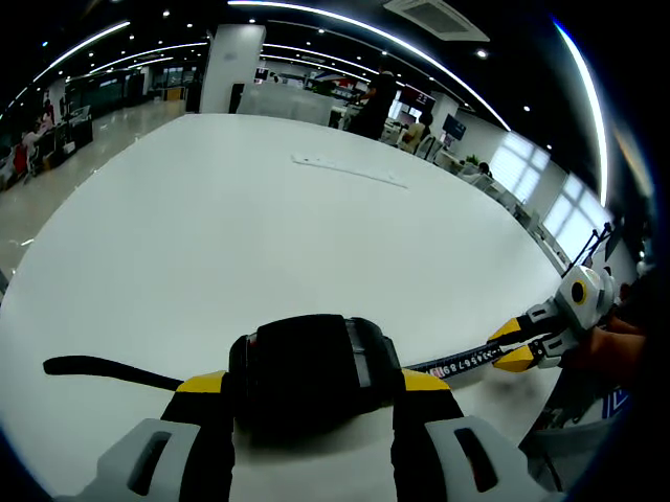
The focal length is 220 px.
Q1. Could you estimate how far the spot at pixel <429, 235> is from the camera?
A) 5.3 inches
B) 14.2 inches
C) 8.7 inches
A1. B

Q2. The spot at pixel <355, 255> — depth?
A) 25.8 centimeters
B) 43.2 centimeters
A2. A

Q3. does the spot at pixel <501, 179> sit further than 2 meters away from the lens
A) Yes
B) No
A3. A

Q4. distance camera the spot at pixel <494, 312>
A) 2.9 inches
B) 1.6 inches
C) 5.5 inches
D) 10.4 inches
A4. D

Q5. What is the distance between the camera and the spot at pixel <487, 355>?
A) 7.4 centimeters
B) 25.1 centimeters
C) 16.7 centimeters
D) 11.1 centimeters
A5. C

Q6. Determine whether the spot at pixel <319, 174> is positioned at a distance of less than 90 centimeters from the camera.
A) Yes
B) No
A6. A

